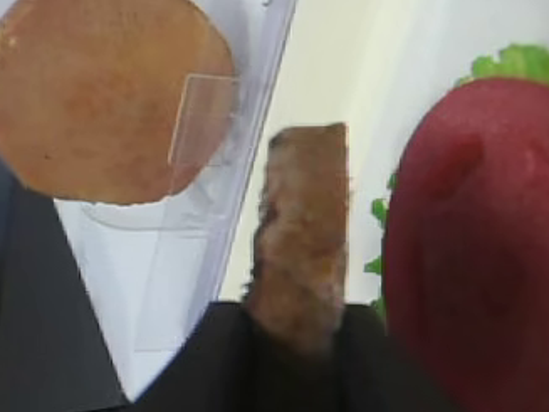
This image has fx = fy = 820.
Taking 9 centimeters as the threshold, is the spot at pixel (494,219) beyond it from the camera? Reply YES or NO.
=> YES
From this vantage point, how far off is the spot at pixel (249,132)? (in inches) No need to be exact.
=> 13
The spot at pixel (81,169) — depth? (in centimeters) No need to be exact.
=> 32
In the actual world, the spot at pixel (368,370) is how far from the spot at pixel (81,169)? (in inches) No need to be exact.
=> 10
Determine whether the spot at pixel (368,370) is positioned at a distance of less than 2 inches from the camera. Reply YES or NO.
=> NO
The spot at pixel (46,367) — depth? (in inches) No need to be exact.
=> 26
